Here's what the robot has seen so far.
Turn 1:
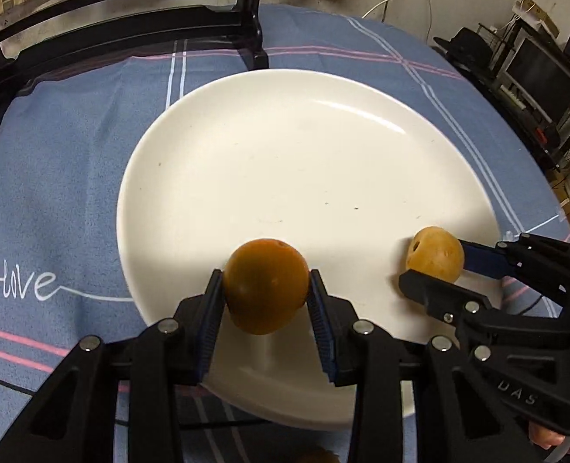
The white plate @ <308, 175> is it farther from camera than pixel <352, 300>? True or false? True.
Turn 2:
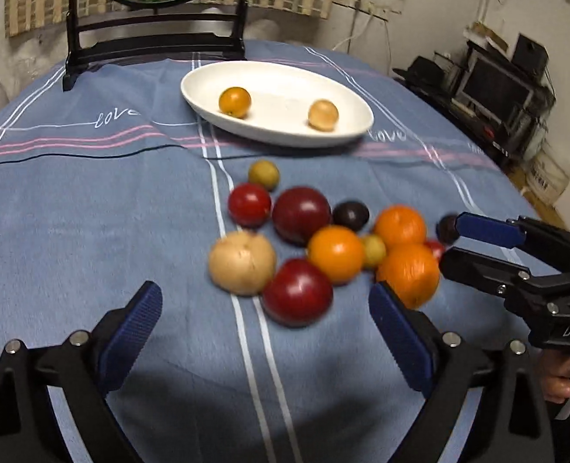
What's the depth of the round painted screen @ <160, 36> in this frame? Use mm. Approx. 372mm.
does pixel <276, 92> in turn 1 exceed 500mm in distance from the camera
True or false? False.
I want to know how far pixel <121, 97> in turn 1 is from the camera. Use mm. Approx. 196mm.
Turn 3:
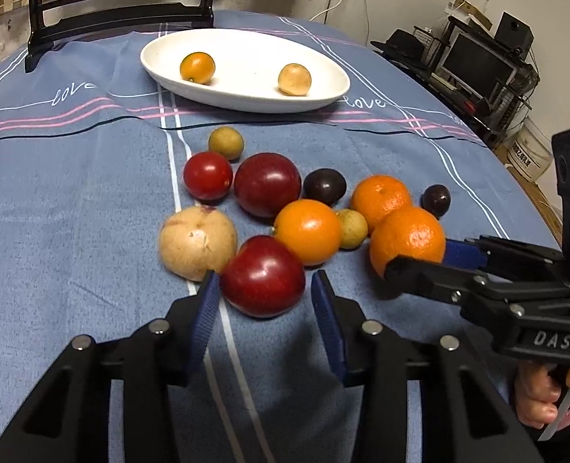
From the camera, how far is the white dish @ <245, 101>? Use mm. Approx. 203mm.
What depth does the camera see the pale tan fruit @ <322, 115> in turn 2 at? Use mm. Approx. 291mm.
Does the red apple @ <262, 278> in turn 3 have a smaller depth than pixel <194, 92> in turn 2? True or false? True.
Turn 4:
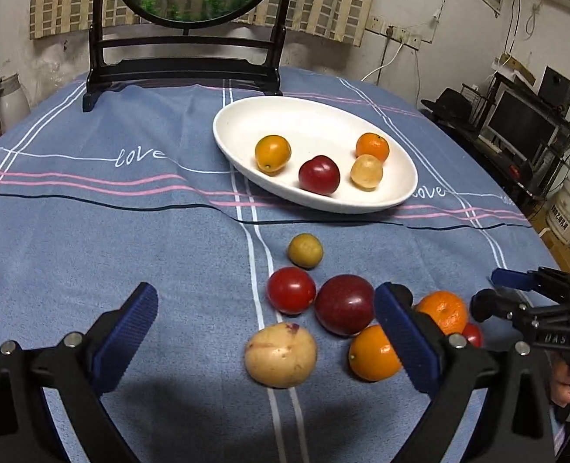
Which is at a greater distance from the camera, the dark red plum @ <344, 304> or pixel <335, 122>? Pixel <335, 122>.
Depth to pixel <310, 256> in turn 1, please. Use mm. Approx. 155mm.
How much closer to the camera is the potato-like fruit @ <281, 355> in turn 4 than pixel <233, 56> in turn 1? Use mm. 131mm.
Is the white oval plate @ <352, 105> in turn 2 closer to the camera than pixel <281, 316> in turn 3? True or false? False.
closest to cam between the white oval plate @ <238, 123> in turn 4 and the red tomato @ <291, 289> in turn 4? The red tomato.
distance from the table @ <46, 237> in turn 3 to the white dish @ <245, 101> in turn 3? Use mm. Approx. 184mm.
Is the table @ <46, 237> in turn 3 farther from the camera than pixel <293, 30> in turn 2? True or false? False.
